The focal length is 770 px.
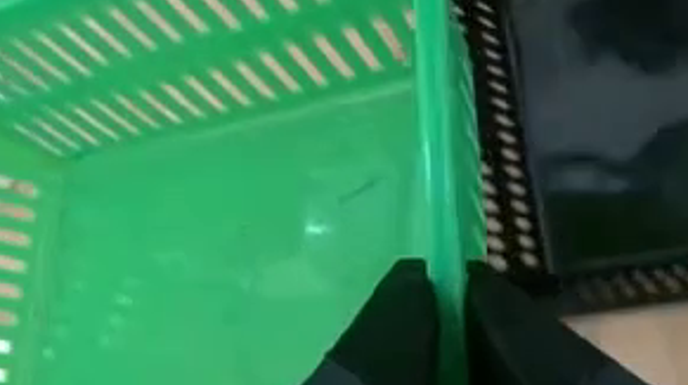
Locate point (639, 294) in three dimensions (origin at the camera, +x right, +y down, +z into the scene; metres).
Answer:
(0.098, 0.033, 0.250)

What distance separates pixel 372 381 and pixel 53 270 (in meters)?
0.18

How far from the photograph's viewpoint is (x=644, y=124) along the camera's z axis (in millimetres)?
284

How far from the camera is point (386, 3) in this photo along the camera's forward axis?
0.17 meters

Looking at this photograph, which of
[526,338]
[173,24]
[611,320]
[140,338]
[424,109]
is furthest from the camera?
[611,320]

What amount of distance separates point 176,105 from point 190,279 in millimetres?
46

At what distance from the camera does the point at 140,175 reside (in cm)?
22.0

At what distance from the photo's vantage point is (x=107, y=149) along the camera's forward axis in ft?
0.75

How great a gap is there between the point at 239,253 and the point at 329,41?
0.192 feet

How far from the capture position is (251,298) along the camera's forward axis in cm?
19.1

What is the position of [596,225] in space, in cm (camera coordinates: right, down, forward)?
(9.7, 1.3, 29.0)

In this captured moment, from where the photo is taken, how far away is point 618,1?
291 mm

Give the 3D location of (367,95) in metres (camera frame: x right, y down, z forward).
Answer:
(0.006, -0.024, 0.188)

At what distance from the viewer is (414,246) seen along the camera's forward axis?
171mm

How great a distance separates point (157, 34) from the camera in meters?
0.18

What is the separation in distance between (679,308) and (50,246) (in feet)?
0.71

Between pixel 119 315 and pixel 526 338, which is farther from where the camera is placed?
pixel 119 315

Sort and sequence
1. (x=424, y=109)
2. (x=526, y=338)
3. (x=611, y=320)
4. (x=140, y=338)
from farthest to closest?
(x=611, y=320)
(x=140, y=338)
(x=424, y=109)
(x=526, y=338)

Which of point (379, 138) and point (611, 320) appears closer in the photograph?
point (379, 138)

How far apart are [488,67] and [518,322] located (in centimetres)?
22.6

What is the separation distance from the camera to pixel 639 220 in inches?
11.13

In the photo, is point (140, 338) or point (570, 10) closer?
point (140, 338)
